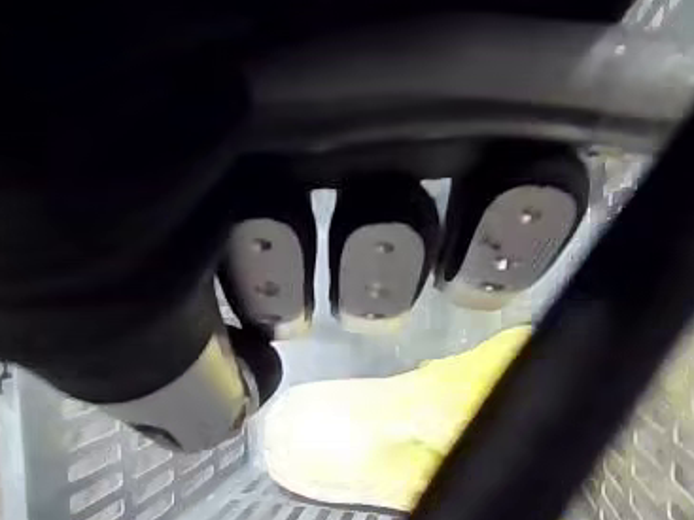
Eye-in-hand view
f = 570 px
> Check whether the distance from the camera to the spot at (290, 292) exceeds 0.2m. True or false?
false
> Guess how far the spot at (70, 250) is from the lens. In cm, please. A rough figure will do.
6cm
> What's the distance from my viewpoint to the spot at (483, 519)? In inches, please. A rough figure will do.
2in
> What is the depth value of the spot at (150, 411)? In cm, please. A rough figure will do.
9cm
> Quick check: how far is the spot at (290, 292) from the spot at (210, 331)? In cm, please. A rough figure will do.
2cm
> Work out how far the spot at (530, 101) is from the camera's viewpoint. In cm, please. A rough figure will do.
7cm
